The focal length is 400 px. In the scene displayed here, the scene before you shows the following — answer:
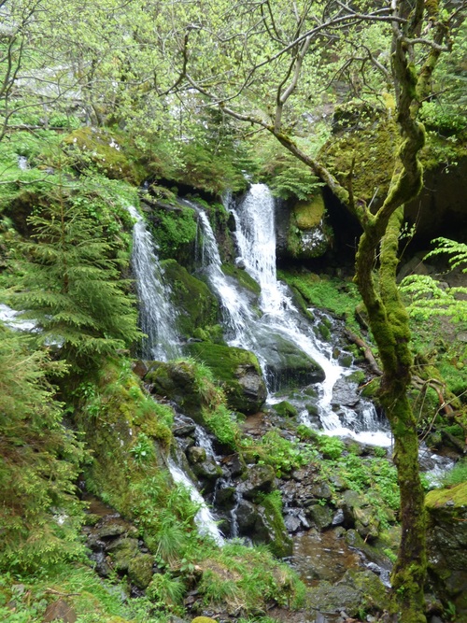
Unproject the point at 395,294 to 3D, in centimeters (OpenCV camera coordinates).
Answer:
(176, -18, 438)

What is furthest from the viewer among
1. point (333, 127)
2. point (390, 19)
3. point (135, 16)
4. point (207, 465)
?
point (333, 127)

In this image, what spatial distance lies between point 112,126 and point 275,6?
6559mm

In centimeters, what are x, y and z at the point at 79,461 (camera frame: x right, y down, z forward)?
(-185, 181, 486)

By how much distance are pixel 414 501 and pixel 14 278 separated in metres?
5.64

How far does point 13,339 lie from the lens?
3.25m

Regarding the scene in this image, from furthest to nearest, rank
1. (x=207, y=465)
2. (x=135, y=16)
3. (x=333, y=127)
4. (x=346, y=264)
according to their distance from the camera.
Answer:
(x=346, y=264)
(x=333, y=127)
(x=135, y=16)
(x=207, y=465)

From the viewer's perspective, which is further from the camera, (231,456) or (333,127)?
(333,127)

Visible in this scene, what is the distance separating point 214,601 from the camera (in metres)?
4.11

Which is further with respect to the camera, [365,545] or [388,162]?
[388,162]

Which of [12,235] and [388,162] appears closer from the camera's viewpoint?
[12,235]

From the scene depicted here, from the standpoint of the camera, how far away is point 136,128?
10.1 meters

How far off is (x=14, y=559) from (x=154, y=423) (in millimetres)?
2414

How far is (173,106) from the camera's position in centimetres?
1264

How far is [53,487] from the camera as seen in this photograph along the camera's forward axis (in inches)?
126

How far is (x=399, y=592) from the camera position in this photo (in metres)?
3.85

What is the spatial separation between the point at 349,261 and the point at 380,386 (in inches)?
559

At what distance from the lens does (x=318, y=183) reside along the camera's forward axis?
15.6 metres

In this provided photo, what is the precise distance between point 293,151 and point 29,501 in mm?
4006

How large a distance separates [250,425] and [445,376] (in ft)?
19.0

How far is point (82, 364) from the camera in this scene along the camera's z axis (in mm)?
5367

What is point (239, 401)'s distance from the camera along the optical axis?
31.2 feet

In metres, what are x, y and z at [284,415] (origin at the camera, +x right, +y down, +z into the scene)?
(1.28, 2.61, 10.16)
